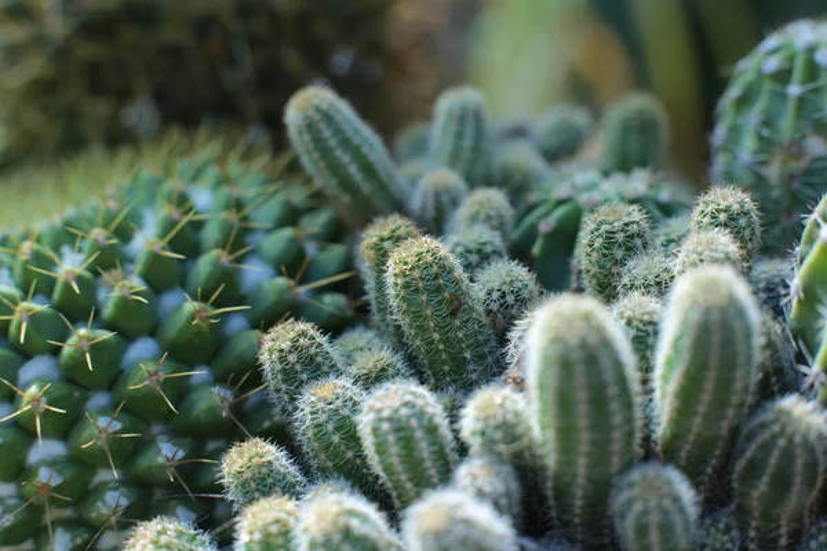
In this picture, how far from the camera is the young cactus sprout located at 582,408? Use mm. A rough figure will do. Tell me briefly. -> 204mm.
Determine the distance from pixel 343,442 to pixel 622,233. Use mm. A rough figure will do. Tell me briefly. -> My estimate is 70mm.
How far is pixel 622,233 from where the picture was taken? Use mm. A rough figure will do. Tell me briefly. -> Its depth is about 259mm.
